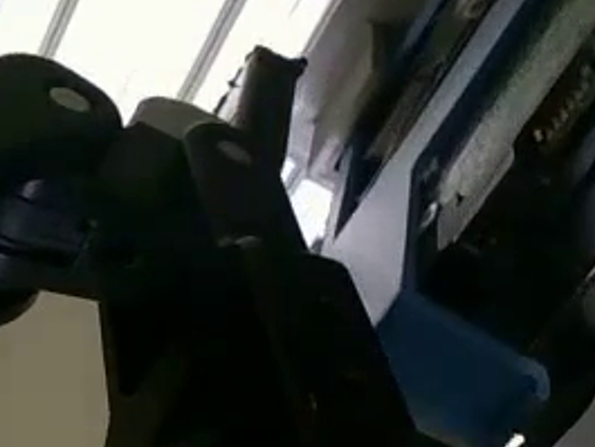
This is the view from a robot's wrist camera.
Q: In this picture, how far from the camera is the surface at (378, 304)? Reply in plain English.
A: It's about 11.0 centimetres away.
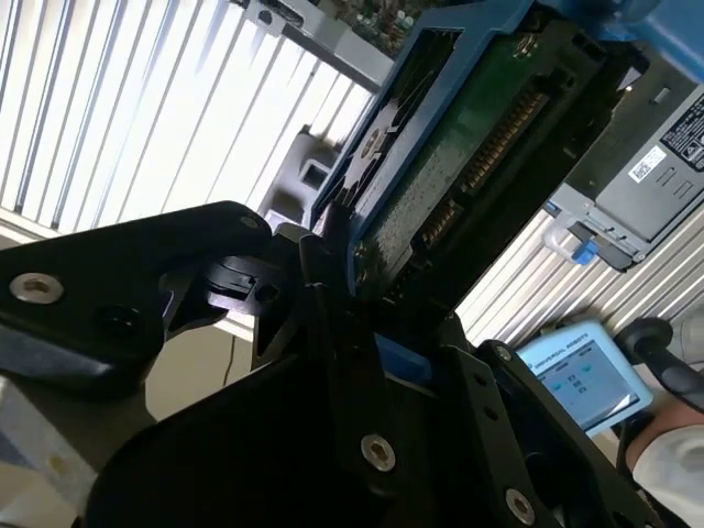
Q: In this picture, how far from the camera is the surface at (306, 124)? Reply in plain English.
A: It's about 46.5 centimetres away.
